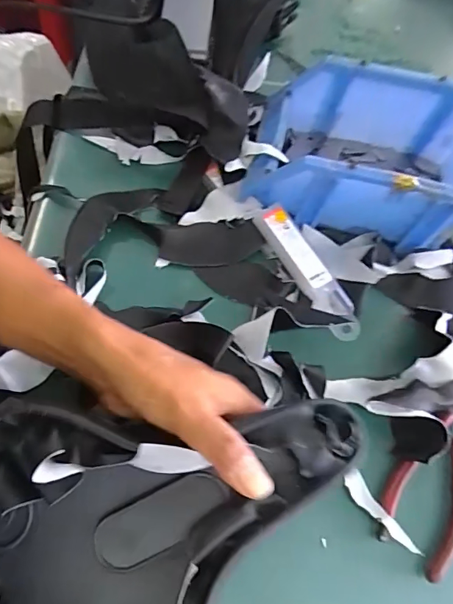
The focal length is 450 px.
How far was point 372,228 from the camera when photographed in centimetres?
42.2

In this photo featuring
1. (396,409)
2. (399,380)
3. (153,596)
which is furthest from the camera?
(399,380)

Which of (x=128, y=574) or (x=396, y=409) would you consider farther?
(x=396, y=409)

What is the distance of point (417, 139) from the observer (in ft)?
1.542

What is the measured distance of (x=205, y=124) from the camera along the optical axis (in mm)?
414

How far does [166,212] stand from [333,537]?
0.960 ft

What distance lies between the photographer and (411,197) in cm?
38.1

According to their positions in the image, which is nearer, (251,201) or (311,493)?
(311,493)

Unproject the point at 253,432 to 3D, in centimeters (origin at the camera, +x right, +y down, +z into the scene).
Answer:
(1.2, 7.4, 24.5)

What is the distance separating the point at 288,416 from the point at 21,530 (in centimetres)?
16.2

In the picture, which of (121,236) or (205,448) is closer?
(205,448)

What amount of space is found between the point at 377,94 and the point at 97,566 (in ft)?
1.418

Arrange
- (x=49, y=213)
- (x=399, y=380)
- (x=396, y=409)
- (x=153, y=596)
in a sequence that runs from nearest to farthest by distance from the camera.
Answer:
1. (x=153, y=596)
2. (x=396, y=409)
3. (x=399, y=380)
4. (x=49, y=213)

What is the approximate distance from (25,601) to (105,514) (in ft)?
0.231

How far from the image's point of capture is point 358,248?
405 mm

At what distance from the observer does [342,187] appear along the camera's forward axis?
1.228ft

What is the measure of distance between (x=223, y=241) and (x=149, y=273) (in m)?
0.070

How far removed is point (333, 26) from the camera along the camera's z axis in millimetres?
580

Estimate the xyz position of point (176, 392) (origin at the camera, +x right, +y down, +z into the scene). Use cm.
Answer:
(-2.9, 5.0, 23.4)

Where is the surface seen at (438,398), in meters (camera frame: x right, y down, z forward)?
(0.143, 0.072, 0.344)

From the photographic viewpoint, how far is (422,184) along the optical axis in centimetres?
36.7

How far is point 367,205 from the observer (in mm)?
394

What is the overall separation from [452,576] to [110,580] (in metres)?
0.235
